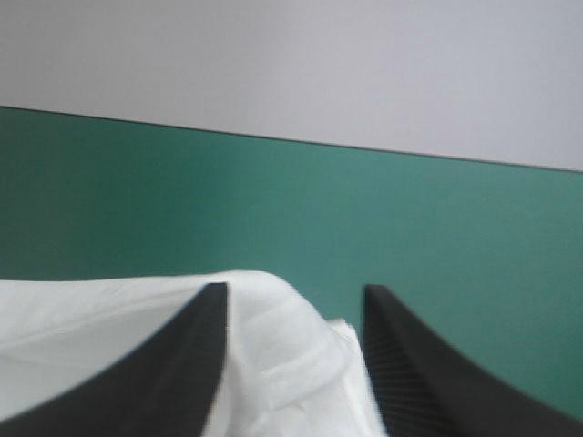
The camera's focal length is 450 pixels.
**what's the side-to-side gap from the fingers to the T-shirt at x=273, y=356
(Unit: centimetres) Positive means right.**
-1.4

**Is the gripper going to be short of the T-shirt at x=273, y=356 even after moving 7.4 cm in the direction it points? Answer yes or no.**
yes

**For the gripper to line up with the T-shirt at x=273, y=356, what vertical move in the tool frame is needed (centimetres)? Count down as positive.**
14.2

